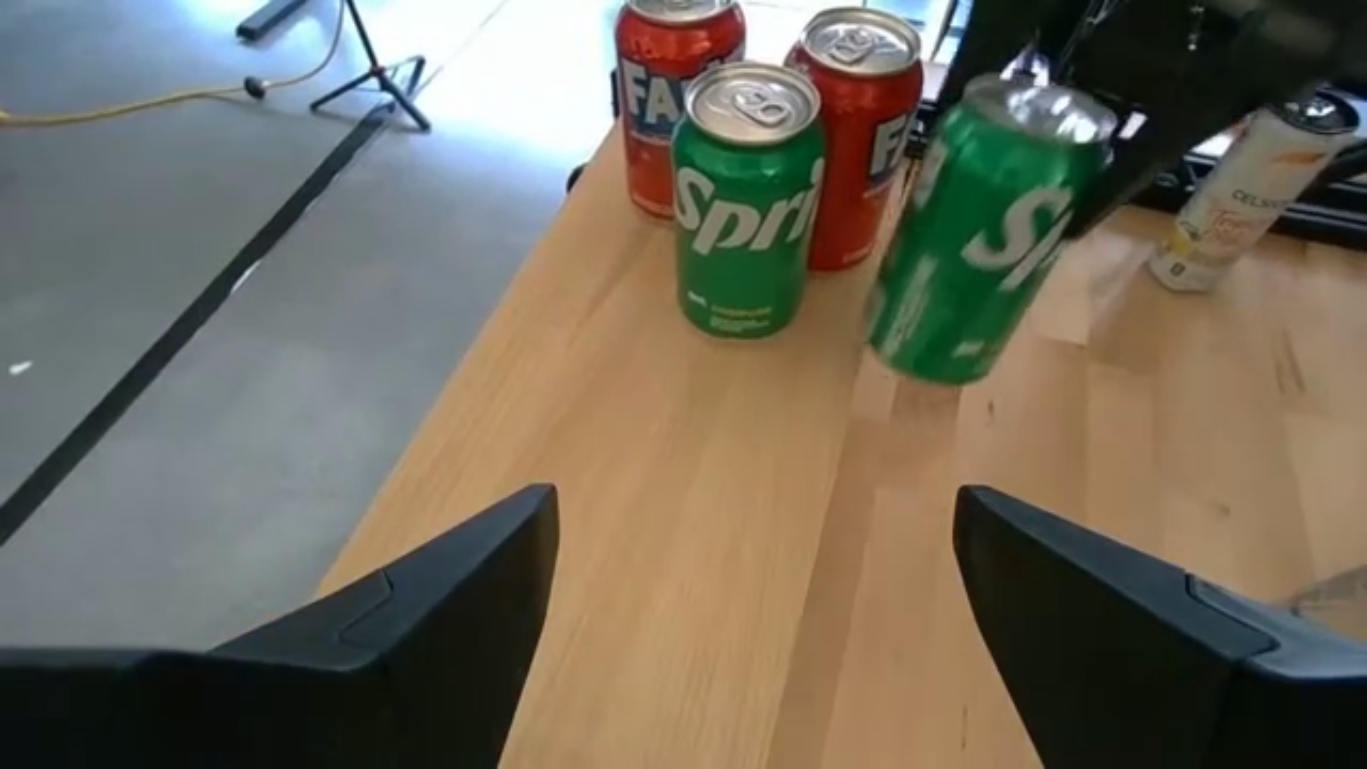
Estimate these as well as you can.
End to end, the green Sprite can seen at column 744, row 203 spans about 0.129 m.
Edge to edge, the green Sprite can seen at column 744, row 203 spans 0.061 m.
